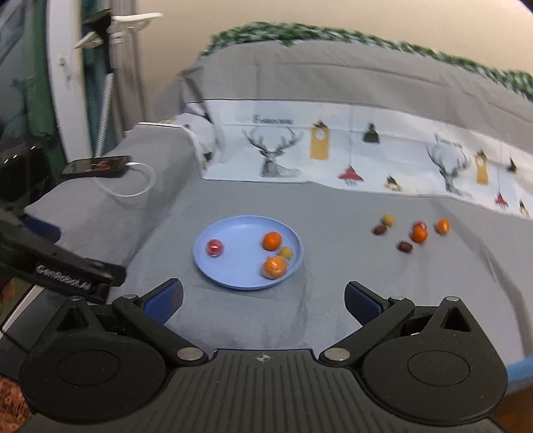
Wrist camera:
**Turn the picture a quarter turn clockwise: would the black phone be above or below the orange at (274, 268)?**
Above

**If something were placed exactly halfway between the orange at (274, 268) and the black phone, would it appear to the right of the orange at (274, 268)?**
No

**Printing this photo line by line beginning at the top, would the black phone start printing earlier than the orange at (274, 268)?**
Yes

